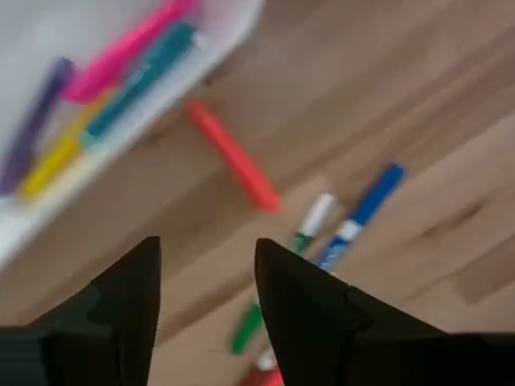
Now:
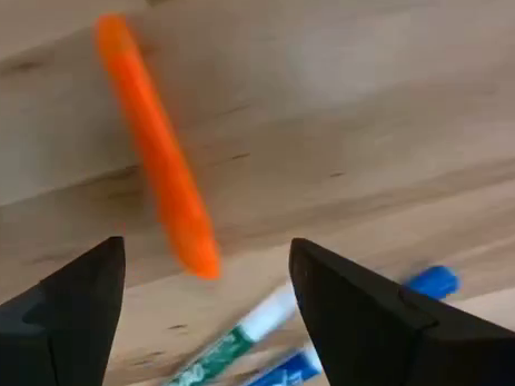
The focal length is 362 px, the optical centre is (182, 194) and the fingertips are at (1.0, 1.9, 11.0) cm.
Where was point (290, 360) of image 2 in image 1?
[334, 240]
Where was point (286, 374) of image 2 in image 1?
[333, 249]
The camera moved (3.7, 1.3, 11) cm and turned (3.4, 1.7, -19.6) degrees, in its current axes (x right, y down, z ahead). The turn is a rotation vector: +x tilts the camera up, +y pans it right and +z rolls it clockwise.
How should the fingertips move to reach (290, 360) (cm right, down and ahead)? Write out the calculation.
Match in image 1: (334, 240)
Lens distortion: small
Without the rotation = (334, 240) rotated by (-3.4, -1.7, 19.6) degrees = (296, 308)
Disparity in y = 308 - 360 = -52 px
Pixels from centre = 308 - 194 = 114 px
Depth = (focal length * move down - pixels from centre * move ahead) / disparity = (362 * 1.3 - 114 * 11) / (-52) = (470.6 - 1254) / (-52) = -783.4 / (-52) = 15.1 cm
Right of the camera: about 4.6 cm
Down from the camera: about 7.0 cm
Offset = (right, down, depth) - fingertips = (4.6, 7.0, 15.1) - (1.0, 1.9, 11.0) = (3.6, 5.1, 4.1) cm
Is that point where the fingertips would close? no
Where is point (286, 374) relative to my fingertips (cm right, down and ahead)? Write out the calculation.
Match in image 1: (333, 249)
Lens distortion: small
Without the rotation = (333, 249) rotated by (-3.4, -1.7, 19.6) degrees = (292, 316)
Disparity in y = 316 - 374 = -58 px
Pixels from centre = 316 - 194 = 122 px
Depth = (focal length * move down - pixels from centre * move ahead) / disparity = (362 * 1.3 - 122 * 11) / (-58) = (470.6 - 1342) / (-58) = -871.4 / (-58) = 15.0 cm
Right of the camera: about 4.4 cm
Down from the camera: about 7.6 cm
Offset = (right, down, depth) - fingertips = (4.4, 7.6, 15.0) - (1.0, 1.9, 11.0) = (3.4, 5.7, 4.0) cm
Is that point where the fingertips would close? no
